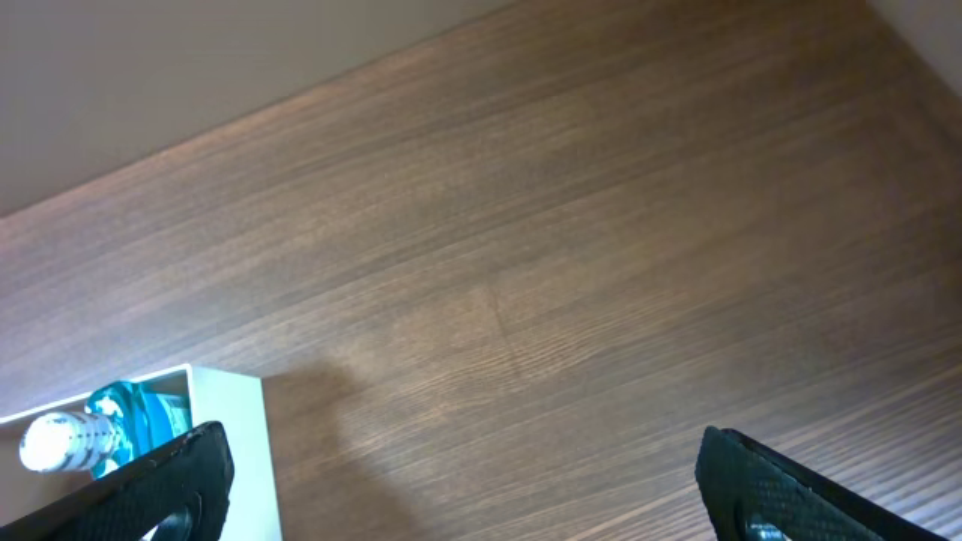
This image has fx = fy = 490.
Tell me how much farther the gripper must advance to line up with the bottle. Give it in mm. Roughly is fine.
169 mm

How big is the sideways gap from the hand to the bottle, and which way, in mm? Roughly is fine.
left: 220 mm

